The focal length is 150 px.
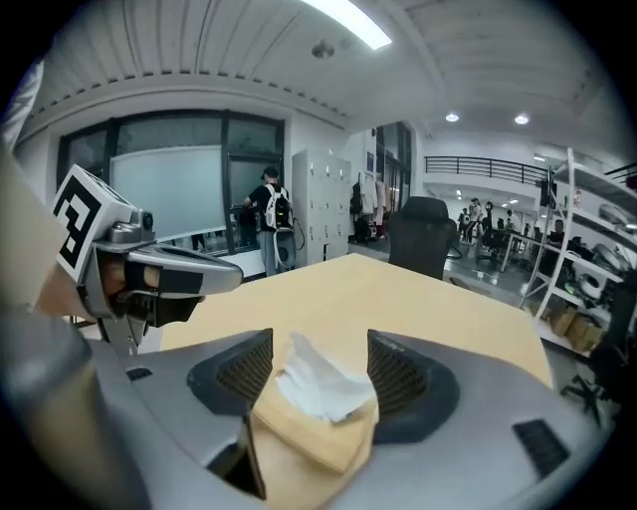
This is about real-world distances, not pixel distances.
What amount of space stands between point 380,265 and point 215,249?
88.54 inches

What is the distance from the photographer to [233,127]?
63.47 inches

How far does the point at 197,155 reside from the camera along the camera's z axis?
1.48m

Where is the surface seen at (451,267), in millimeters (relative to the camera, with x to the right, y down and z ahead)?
(2161, 183, 1990)

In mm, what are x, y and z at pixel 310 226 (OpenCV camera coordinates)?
(-116, -403, 2027)

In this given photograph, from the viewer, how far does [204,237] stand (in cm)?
186.7

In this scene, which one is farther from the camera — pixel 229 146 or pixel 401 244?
pixel 229 146

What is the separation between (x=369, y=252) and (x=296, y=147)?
2188 mm

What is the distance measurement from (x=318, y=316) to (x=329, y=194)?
2.00m

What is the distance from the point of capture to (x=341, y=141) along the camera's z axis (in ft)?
8.02

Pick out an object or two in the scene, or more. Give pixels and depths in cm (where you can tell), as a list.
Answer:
- black office chair [422, 236]: 93.4 cm
- box [311, 442]

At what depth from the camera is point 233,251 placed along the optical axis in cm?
212.1

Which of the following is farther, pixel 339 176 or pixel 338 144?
pixel 338 144

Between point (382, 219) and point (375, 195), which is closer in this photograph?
point (375, 195)

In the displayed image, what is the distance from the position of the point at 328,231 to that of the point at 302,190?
28.40 inches

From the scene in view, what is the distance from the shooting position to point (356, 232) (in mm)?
3215

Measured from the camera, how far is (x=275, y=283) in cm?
57.0

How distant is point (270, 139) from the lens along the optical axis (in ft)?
6.60
